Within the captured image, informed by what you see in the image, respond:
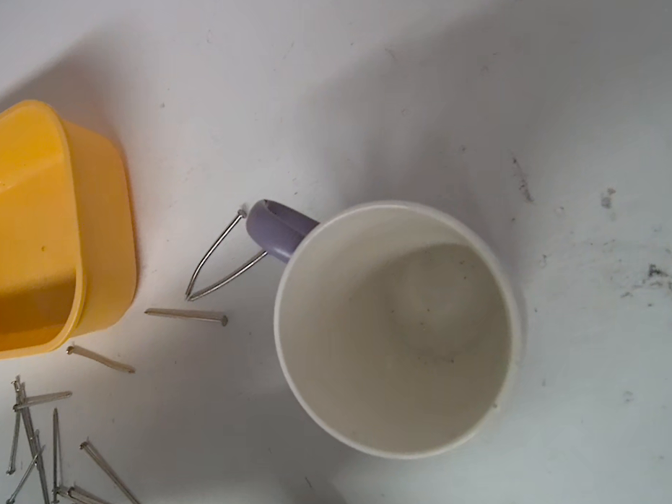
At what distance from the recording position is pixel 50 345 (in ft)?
0.938

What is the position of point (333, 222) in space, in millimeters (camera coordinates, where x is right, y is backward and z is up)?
(-3, -180, 10)

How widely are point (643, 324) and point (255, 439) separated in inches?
8.14

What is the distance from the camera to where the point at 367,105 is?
28.7cm

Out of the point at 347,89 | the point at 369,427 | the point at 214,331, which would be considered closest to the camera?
the point at 369,427

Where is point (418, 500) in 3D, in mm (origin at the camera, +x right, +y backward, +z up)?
(41, -271, -124)

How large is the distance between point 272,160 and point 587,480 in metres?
0.221

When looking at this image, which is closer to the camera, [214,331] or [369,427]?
[369,427]

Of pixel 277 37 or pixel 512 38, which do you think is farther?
pixel 277 37

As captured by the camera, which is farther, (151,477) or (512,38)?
(151,477)

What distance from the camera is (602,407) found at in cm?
24.6

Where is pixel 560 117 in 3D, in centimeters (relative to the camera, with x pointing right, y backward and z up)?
(9.8, -25.5, 5.7)

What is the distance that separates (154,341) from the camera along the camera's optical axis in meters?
0.337

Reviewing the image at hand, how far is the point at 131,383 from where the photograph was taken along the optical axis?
344 millimetres

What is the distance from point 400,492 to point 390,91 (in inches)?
8.01

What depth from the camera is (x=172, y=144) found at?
33.5cm

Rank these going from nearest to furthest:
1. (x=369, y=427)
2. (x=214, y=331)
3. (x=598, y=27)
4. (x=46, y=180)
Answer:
(x=369, y=427) < (x=598, y=27) < (x=214, y=331) < (x=46, y=180)

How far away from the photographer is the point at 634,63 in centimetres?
24.6

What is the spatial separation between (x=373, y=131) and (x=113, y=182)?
0.183m

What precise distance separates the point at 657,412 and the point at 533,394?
0.044m

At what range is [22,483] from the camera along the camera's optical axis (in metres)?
0.386

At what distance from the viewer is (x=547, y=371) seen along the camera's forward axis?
25.4cm

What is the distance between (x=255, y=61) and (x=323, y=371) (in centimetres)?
19.9
